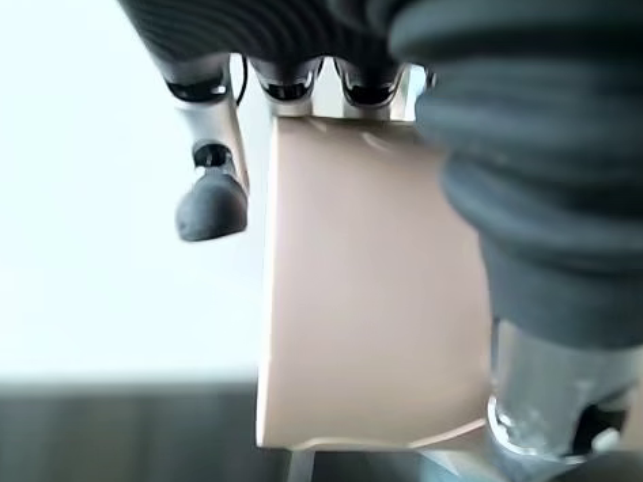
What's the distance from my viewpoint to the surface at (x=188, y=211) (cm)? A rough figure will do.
I'd say 12 cm.
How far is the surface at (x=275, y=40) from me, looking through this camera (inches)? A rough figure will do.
It's 3 in away.
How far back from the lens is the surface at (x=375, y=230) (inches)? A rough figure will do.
About 3 in from the camera.
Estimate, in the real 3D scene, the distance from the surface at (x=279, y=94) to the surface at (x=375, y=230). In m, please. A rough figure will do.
The distance is about 0.06 m.
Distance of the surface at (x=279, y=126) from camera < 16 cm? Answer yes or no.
Yes.
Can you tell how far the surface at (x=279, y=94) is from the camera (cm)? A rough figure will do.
12 cm or so.
